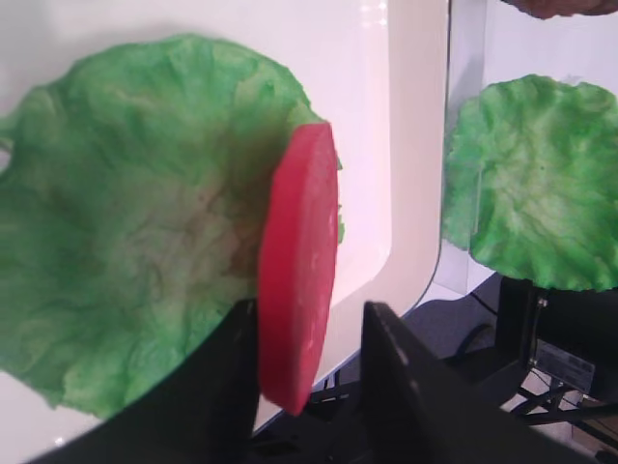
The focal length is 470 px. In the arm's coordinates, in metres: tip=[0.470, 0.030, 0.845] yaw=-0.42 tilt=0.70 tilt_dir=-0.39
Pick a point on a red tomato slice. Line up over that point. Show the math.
Red tomato slice: pixel (300, 262)
Going straight down, the gripper lands at: (219, 258)
Error right in the picture ≈ -0.010 m (measured parallel to the ground, though from here the point appears right of the landing spot)
Error up in the picture ≈ 0.022 m
Picture right, in the arm's axes = (cos(yaw), sin(yaw)) = (cos(-0.42), sin(-0.42)) = (0.913, -0.408)
Picture up, in the arm's axes = (-sin(yaw), cos(yaw)) = (0.408, 0.913)
Move = error right × picture right + error up × picture up = -0.010 × (0.913, -0.408) + 0.022 × (0.408, 0.913) = (0.000, 0.024) m
New position = tip + move = (0.470, 0.030) + (0.000, 0.024) = (0.470, 0.054) m
Length of the move = √(0.000² + 0.024²) = 0.024 m
Lined up before moving (within 0.02 m)? 0.024 ≥ 0.02, so no
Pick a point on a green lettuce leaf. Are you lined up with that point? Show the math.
Green lettuce leaf: pixel (126, 243)
Going straight down, the gripper lands at: (219, 258)
Error right in the picture ≈ -0.028 m
Error up in the picture ≈ 0.015 m
Picture right, in the arm's axes = (cos(yaw), sin(yaw)) = (cos(-0.42), sin(-0.42)) = (0.913, -0.408)
Picture up, in the arm's axes = (-sin(yaw), cos(yaw)) = (0.408, 0.913)
Move = error right × picture right + error up × picture up = -0.028 × (0.913, -0.408) + 0.015 × (0.408, 0.913) = (-0.019, 0.025) m
New position = tip + move = (0.470, 0.030) + (-0.019, 0.025) = (0.451, 0.055) m
Length of the move = √((-0.019)² + 0.025²) = 0.031 m
Lined up (within 0.02 m)? 0.031 ≥ 0.02, so no
